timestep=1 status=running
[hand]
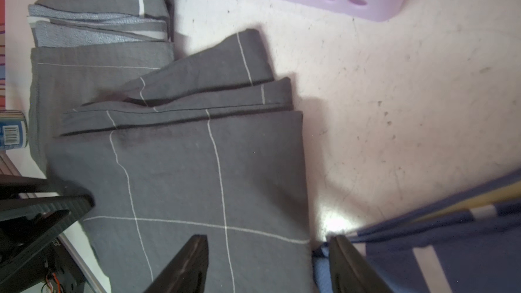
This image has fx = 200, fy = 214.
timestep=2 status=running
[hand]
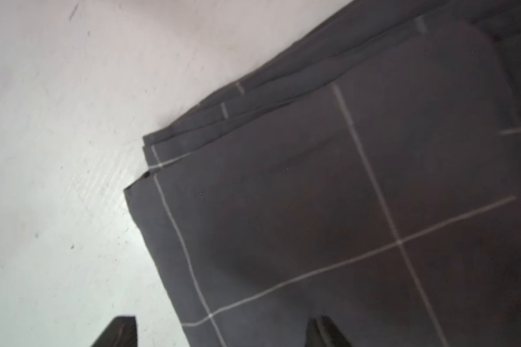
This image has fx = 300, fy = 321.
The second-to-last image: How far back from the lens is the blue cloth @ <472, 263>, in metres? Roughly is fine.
It's 0.09 m away.
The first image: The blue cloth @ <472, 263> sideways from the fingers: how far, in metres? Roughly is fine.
It's 0.09 m right.
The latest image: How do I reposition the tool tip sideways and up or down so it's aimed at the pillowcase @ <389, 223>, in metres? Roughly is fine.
0.07 m right and 0.01 m up, then it's aligned.
